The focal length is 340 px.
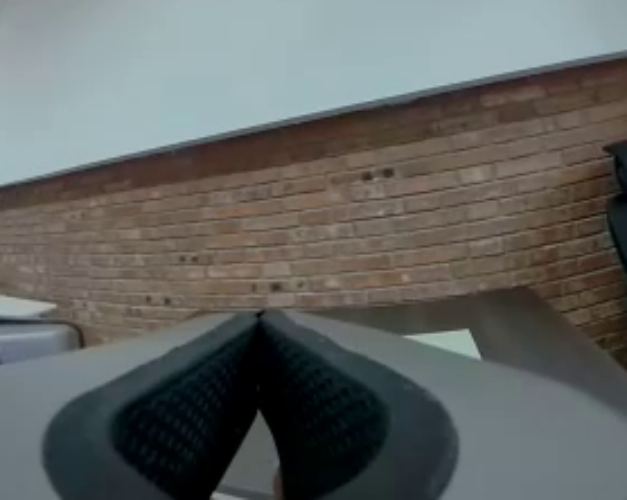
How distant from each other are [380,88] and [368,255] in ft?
1.839

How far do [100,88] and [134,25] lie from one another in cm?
33.2

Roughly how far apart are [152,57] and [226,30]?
36.1 centimetres

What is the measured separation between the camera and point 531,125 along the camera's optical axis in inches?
39.64

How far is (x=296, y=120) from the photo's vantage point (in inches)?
42.31

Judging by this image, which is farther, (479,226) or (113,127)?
(113,127)

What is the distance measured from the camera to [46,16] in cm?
125.1

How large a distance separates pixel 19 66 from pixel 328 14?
6.132ft

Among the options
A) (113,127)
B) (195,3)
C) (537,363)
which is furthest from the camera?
(113,127)

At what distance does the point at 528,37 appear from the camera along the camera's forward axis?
0.833 meters

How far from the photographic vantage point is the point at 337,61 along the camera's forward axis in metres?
0.979

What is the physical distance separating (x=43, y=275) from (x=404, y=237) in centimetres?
190.4

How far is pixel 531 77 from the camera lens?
972mm

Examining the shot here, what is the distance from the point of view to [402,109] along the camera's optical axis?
1.091 metres

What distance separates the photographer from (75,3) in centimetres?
118.6

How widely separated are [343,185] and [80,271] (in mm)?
1405

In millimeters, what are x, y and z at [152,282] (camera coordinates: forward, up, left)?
(1450, -173, 703)

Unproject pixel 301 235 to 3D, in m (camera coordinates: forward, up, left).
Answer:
(1.253, 0.051, 0.044)

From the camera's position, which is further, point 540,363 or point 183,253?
point 183,253

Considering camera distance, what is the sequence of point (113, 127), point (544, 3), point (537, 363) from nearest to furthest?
1. point (537, 363)
2. point (544, 3)
3. point (113, 127)

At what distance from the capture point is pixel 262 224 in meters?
1.280

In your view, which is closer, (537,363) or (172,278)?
(537,363)

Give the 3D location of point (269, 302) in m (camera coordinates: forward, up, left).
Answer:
(1.324, -0.203, 0.163)
